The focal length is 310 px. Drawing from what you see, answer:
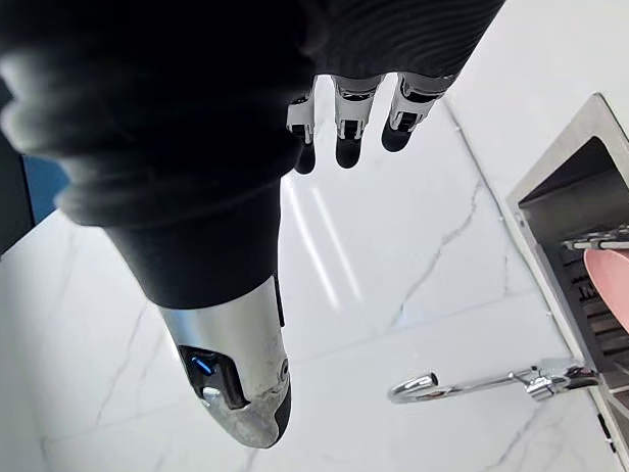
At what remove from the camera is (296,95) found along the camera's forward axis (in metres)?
0.063

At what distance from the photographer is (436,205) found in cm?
71.1

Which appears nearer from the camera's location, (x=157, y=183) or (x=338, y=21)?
(x=157, y=183)

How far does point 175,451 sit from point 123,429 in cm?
25.1

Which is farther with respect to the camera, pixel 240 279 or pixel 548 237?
pixel 548 237

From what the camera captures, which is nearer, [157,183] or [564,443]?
[157,183]

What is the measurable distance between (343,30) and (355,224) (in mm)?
707

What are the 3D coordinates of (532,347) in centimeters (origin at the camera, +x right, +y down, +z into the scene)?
(43.5, 22.5, 62.5)

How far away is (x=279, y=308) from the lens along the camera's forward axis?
0.081m

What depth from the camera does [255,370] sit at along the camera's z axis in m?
0.075

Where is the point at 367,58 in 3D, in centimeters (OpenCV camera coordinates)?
(1.4, -4.9, 8.7)

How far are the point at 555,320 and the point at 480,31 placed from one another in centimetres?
71.6

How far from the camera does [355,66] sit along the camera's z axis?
89mm

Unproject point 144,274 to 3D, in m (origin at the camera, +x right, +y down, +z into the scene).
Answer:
(-0.035, 0.008, 0.061)

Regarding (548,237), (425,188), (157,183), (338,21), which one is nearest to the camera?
(157,183)

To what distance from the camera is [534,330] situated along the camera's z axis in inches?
24.70

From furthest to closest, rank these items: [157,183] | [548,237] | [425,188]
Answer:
[425,188]
[548,237]
[157,183]

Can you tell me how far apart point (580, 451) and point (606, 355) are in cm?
28.0

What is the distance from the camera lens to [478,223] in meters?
0.679

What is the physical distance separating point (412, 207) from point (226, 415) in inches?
27.80

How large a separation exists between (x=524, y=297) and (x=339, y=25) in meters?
0.726

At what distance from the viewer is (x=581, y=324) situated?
47.5 cm

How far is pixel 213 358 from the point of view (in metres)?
0.070
